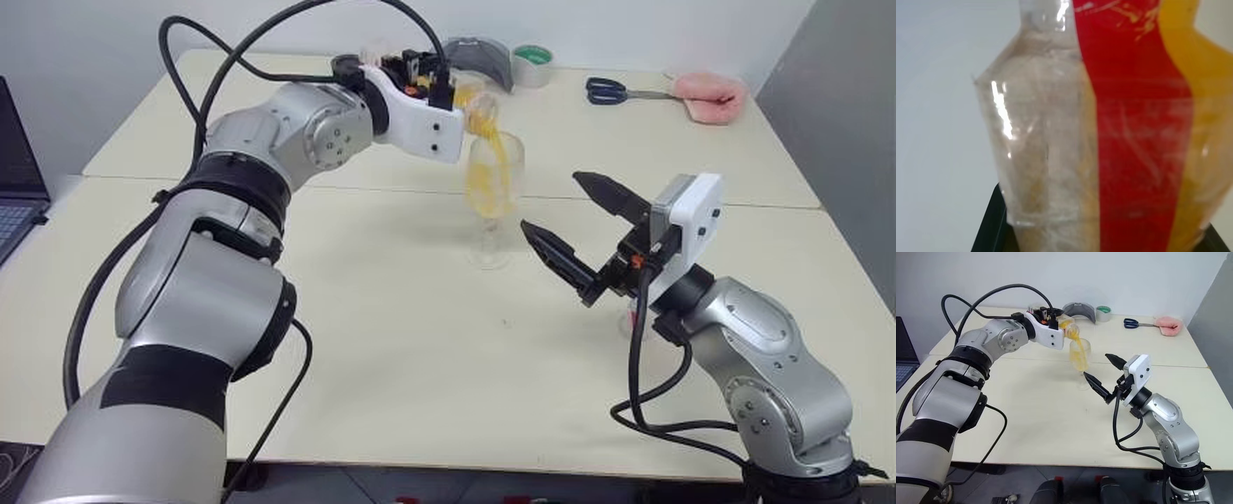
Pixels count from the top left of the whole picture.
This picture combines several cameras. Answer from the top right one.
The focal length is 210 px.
What is the true 3D distance from the spot at <1209, 44> to the spot at <904, 36>? Reply in plain English.
Answer:
Straight line: 36.3 cm.
Depth-wise, the spot at <995, 207> or the spot at <901, 39>: which comes first? Reply in plain English.
Answer:
That would be the spot at <995, 207>.
Looking at this photo, would you say the spot at <904, 36> is nearer to the camera than the spot at <997, 211>?
Answer:
No.
From the spot at <901, 39>, how far is the spot at <1204, 56>? Reply in plain English.
Answer:
36.1 cm or so.
what depth is the spot at <1209, 44> at
Reply in plain English.
Answer:
Maybe 22.3 cm.
